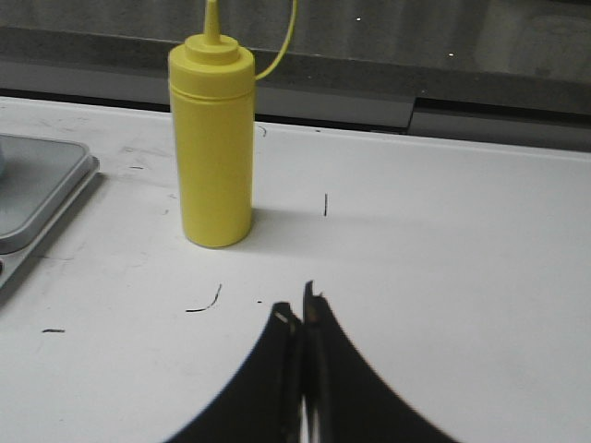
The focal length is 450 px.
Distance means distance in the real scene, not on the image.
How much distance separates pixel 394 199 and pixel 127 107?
368mm

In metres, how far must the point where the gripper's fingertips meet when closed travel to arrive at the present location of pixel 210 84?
0.232

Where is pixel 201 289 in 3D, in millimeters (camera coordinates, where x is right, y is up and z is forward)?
(-73, -63, 365)

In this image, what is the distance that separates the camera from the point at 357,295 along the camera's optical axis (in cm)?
37.2

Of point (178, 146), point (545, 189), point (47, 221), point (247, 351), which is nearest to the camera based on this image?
point (247, 351)

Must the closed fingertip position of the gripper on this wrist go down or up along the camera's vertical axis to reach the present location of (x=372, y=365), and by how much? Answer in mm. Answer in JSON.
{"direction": "down", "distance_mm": 77}

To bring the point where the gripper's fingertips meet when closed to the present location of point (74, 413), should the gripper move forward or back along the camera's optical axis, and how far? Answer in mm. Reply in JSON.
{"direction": "forward", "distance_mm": 163}

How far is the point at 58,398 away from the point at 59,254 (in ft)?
0.446

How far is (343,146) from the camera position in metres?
0.561

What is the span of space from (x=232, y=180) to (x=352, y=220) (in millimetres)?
142

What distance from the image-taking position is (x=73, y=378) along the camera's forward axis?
29.8 cm

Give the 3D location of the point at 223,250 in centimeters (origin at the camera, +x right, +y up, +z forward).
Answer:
(-6.1, -3.5, 40.2)

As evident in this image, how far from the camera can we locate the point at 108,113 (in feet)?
1.912

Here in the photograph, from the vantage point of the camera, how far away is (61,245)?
39.2cm

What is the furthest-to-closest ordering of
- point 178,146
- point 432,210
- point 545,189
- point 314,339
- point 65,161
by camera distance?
point 545,189 → point 432,210 → point 65,161 → point 178,146 → point 314,339

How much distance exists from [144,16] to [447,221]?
46.1 cm

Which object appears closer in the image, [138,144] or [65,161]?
[65,161]

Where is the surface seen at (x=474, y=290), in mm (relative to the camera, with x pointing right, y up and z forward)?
(153, -67, 386)

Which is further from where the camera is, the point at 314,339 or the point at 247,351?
the point at 247,351

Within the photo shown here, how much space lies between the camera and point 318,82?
549 mm

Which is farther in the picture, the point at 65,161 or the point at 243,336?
the point at 65,161

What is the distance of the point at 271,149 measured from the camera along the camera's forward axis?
0.542 meters

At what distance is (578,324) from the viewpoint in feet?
1.196

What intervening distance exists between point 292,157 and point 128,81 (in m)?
0.234

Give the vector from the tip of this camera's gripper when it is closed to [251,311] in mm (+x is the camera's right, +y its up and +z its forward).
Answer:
(-35, -46, 235)

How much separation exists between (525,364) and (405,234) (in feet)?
0.495

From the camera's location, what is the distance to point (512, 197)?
500 mm
